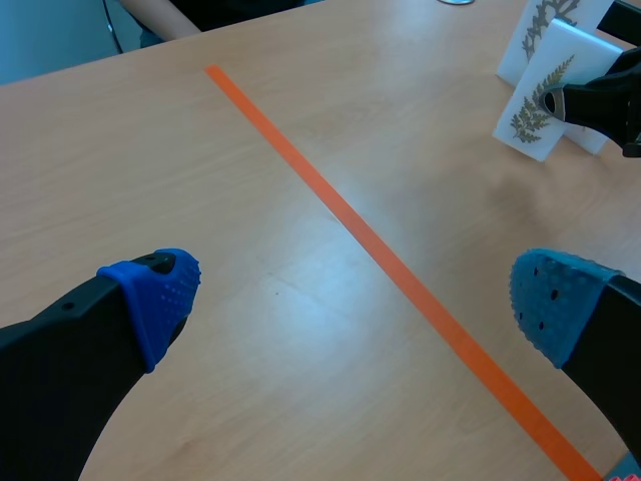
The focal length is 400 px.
Is the camera closer to the held card at (x=534, y=106) than to the spot at pixel (x=105, y=456)?
A) No
B) Yes
Answer: A
how far apart the held card at (x=534, y=106) and the spot at pixel (x=45, y=104)
A) 106 cm
B) 27 cm
C) 53 cm
D) 13 cm
Answer: C
Distance of the spot at pixel (x=456, y=134) from the lens?
A) 46 cm
B) 76 cm
Answer: A
Does the spot at pixel (x=231, y=155) appear deeper in the image than the spot at pixel (x=58, y=49)?
A) No
B) Yes
Answer: A
Is the spot at pixel (x=66, y=82) farther from the camera than the spot at pixel (x=474, y=256), or is it the other way around?
A) the spot at pixel (x=66, y=82)
B) the spot at pixel (x=474, y=256)
Answer: A
30 cm: is the spot at pixel (x=45, y=104) farther than that from the camera?
A) No
B) Yes
Answer: B
what is distance between the spot at pixel (x=474, y=256) and the spot at pixel (x=66, y=82)
A) 52 cm
B) 81 cm
Answer: A
